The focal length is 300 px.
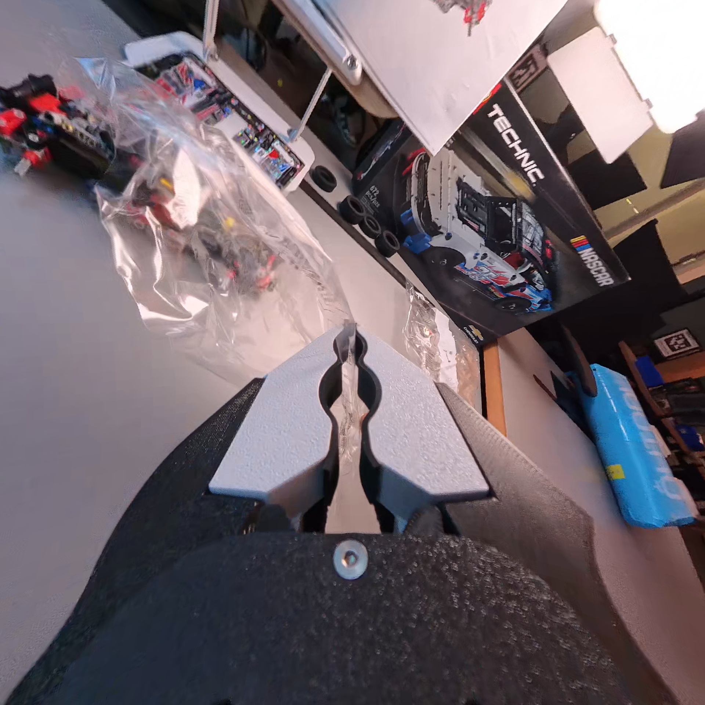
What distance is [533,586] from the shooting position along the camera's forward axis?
0.047 m

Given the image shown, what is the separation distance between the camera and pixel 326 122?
217.0 cm

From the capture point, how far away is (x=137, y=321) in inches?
9.16

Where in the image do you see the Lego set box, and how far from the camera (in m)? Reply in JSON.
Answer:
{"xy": [496, 236], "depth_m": 0.482}

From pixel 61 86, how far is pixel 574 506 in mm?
883

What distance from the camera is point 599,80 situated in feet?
1.390

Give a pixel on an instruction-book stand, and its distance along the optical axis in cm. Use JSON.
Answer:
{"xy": [335, 49], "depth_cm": 30.3}

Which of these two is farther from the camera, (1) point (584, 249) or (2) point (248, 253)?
(1) point (584, 249)

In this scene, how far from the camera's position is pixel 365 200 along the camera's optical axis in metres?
0.535

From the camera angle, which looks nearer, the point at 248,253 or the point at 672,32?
the point at 248,253

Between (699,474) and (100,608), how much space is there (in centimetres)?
424.5

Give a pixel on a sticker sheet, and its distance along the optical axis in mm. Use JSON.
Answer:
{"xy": [228, 110], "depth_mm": 393}

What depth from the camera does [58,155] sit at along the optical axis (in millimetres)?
232

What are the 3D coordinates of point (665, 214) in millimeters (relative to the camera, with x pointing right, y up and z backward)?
(3513, 1545, -3324)

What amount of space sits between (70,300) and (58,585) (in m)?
0.176

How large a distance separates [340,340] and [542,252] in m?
0.492

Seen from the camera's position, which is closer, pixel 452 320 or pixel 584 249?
pixel 584 249

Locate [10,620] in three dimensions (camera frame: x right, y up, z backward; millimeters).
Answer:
(-167, -131, -144)

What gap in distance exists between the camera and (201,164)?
0.568 feet

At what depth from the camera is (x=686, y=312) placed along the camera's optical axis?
10.065 feet
